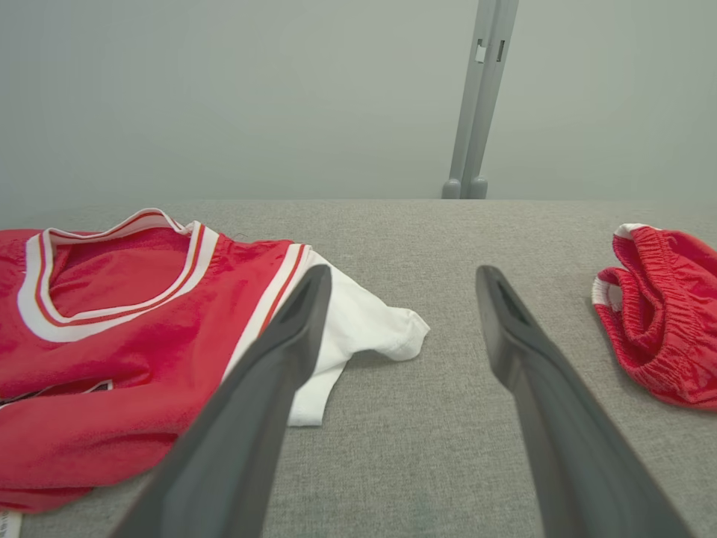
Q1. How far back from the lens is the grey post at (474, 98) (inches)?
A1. About 23.5 in

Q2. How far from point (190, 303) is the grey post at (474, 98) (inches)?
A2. About 22.6 in

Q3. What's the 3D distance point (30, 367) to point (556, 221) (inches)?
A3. About 16.1 in

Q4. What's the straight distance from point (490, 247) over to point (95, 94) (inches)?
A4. About 23.3 in

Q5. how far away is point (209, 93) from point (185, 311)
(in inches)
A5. About 18.4 in

